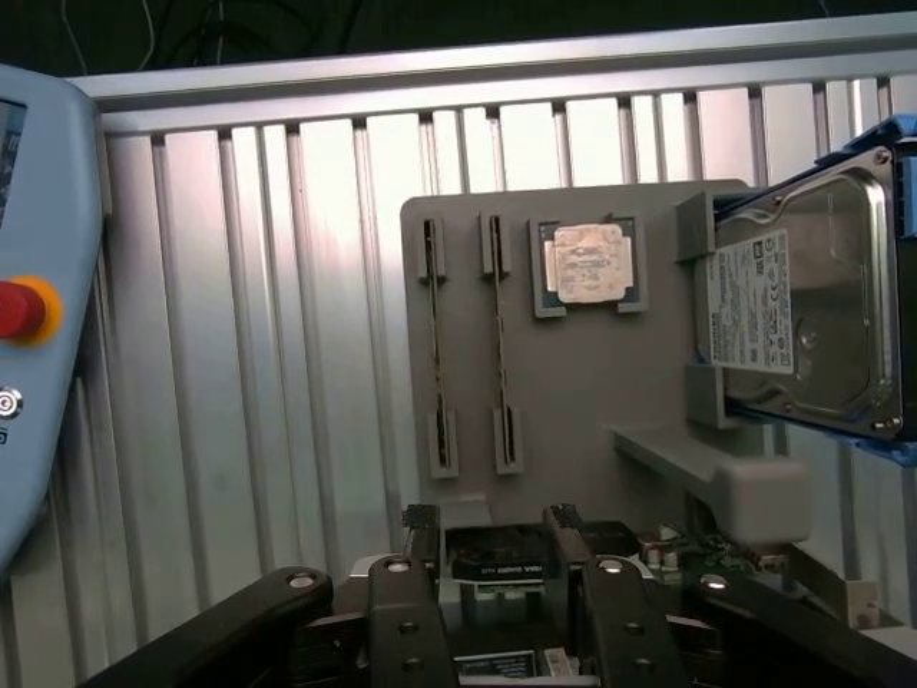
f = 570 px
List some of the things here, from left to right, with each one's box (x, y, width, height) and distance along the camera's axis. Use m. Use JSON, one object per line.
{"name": "black rectangular component", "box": [446, 525, 98, 58], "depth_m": 0.271}
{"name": "silver hard drive", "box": [695, 148, 208, 291], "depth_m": 0.231}

